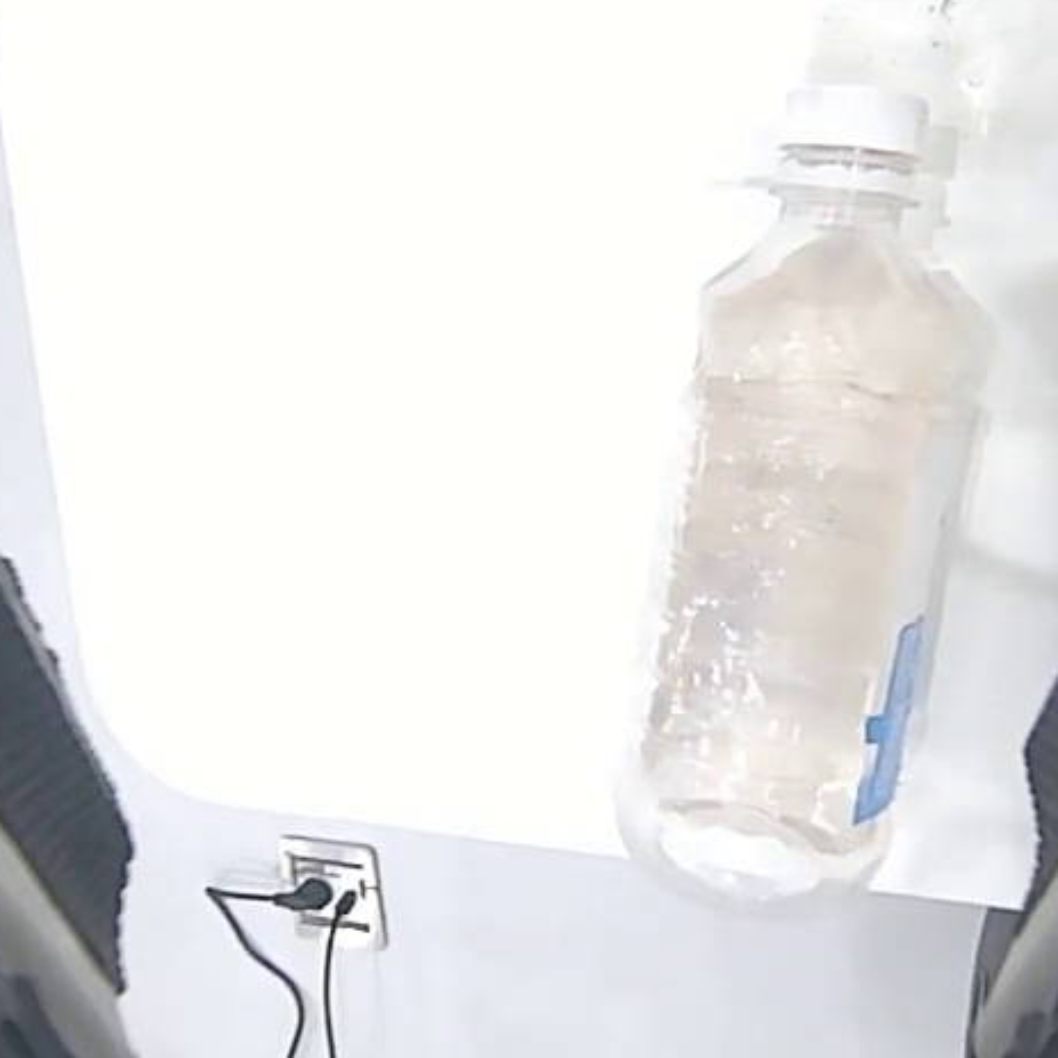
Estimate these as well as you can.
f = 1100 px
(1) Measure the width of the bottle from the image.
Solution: Around 6.4 centimeters
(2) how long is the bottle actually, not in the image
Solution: Around 18.6 centimeters
